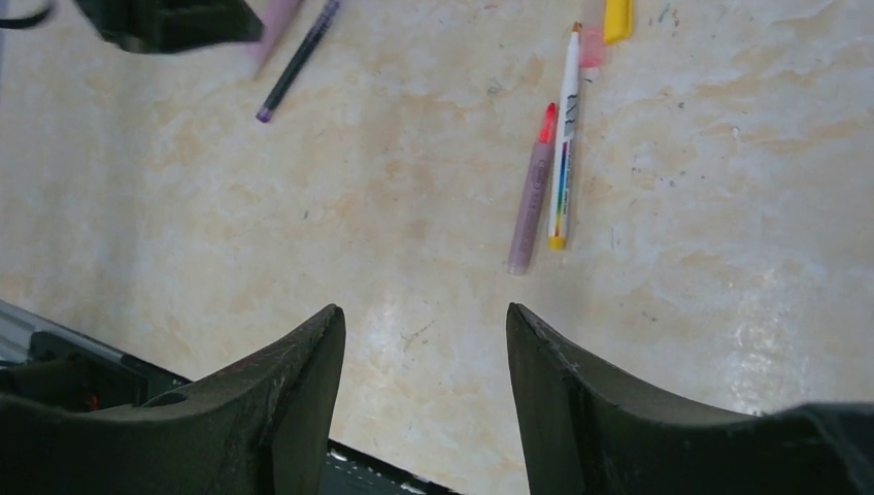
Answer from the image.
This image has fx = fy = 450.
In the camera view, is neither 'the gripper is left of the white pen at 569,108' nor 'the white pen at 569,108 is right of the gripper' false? yes
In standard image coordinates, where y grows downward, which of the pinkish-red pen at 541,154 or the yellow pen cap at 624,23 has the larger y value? the pinkish-red pen
